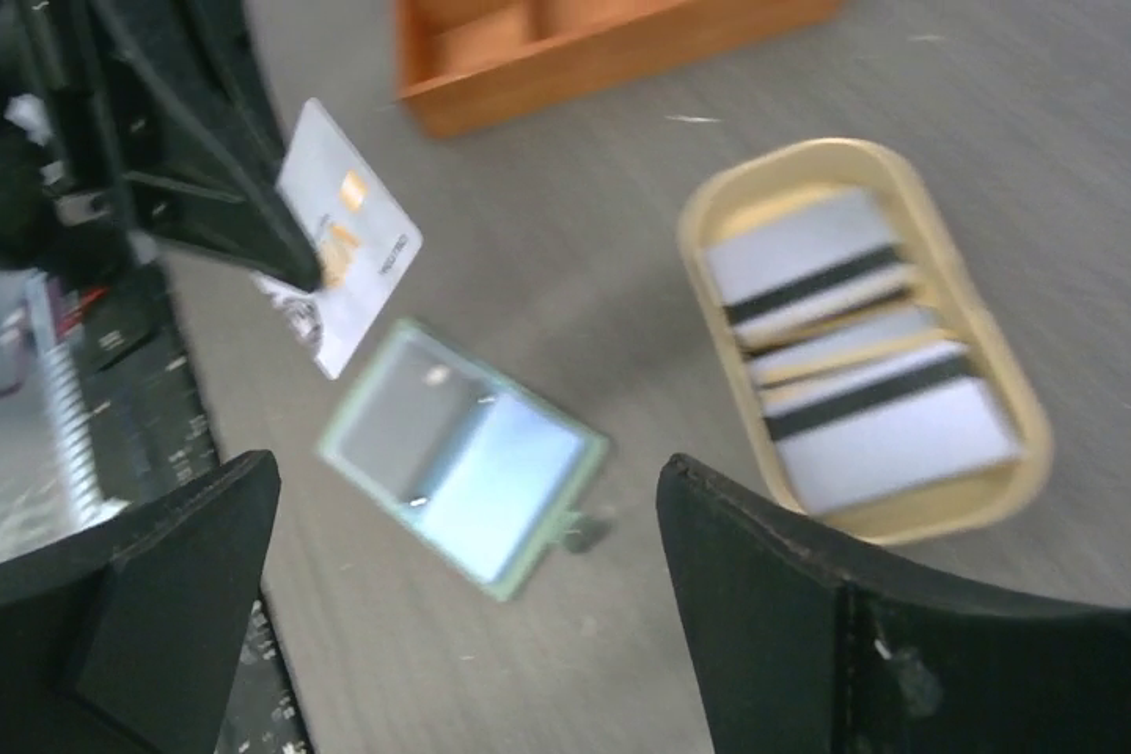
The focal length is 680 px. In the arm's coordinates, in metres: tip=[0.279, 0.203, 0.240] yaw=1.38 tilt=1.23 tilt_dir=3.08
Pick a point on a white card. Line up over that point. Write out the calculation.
White card: at (365, 236)
Spot straight below the gripper: (622, 555)
Error right in the picture ≈ -0.037 m
Error up in the picture ≈ 0.075 m
Picture right, in the arm's axes = (cos(yaw), sin(yaw)) = (cos(1.38), sin(1.38)) = (0.190, 0.982)
Picture up, in the arm's axes = (-sin(yaw), cos(yaw)) = (-0.982, 0.190)
Move = error right · picture right + error up · picture up = -0.037 · (0.190, 0.982) + 0.075 · (-0.982, 0.190) = (-0.081, -0.022) m
New position = tip + move = (0.279, 0.203) + (-0.081, -0.022) = (0.198, 0.181) m
Distance to move = √((-0.081)² + (-0.022)²) = 0.084 m
Lined up already (within 0.02 m)? 0.084 ≥ 0.02, so no
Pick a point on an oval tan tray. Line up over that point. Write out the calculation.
Oval tan tray: at (781, 181)
Spot straight below the gripper: (622, 555)
Error right in the picture ≈ 0.101 m
Error up in the picture ≈ 0.179 m
Picture right, in the arm's axes = (cos(yaw), sin(yaw)) = (cos(1.38), sin(1.38)) = (0.190, 0.982)
Picture up, in the arm's axes = (-sin(yaw), cos(yaw)) = (-0.982, 0.190)
Move = error right · picture right + error up · picture up = 0.101 · (0.190, 0.982) + 0.179 · (-0.982, 0.190) = (-0.157, 0.133) m
New position = tip + move = (0.279, 0.203) + (-0.157, 0.133) = (0.122, 0.336) m
Distance to move = √((-0.157)² + 0.133²) = 0.206 m
Lined up already (within 0.02 m)? 0.206 ≥ 0.02, so no
